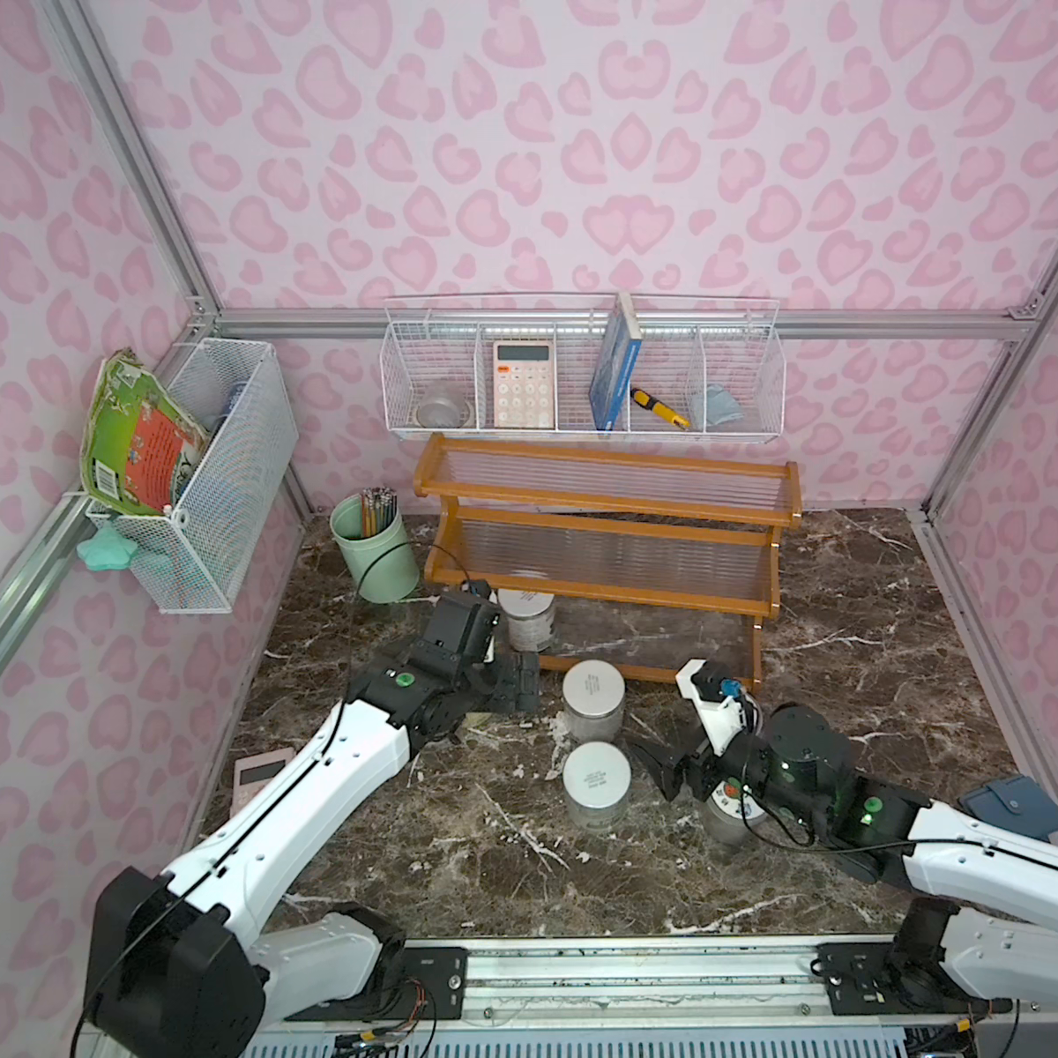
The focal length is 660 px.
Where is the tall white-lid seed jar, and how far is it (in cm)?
(594, 689), 88.1 cm
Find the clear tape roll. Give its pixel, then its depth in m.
(437, 412), 0.980 m
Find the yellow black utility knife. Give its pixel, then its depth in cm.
(640, 396), 100.0 cm
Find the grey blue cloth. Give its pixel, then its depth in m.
(721, 407), 1.025 m
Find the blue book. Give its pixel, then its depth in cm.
(617, 363), 88.7 cm
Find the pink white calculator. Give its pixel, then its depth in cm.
(524, 374), 95.6 cm
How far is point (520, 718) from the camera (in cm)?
96.6
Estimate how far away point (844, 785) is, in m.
0.58
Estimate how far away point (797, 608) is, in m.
1.09
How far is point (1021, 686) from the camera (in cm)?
104.6
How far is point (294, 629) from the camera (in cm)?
107.3
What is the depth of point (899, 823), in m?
0.57
